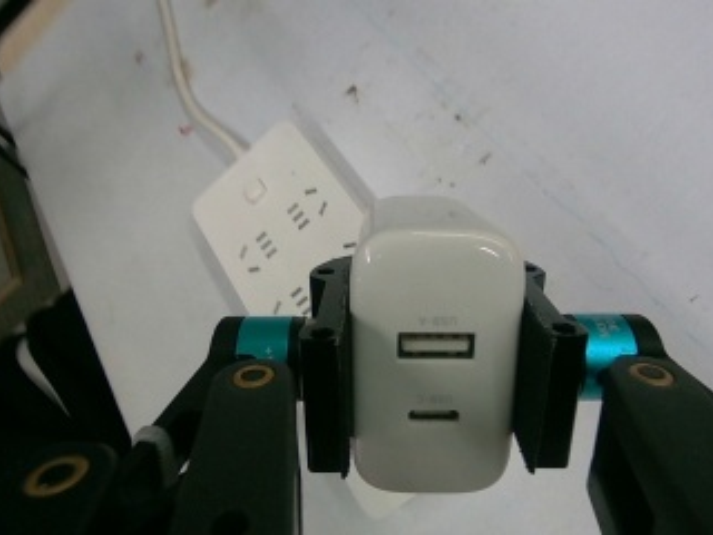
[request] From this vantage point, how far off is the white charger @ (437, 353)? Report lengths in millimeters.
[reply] 87
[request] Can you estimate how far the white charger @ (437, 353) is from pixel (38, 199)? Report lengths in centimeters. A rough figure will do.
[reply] 44
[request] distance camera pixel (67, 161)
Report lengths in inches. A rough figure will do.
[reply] 16
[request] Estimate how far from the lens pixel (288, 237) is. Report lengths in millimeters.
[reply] 276
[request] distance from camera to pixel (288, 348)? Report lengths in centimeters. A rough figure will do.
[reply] 9
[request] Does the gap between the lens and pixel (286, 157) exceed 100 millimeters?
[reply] yes
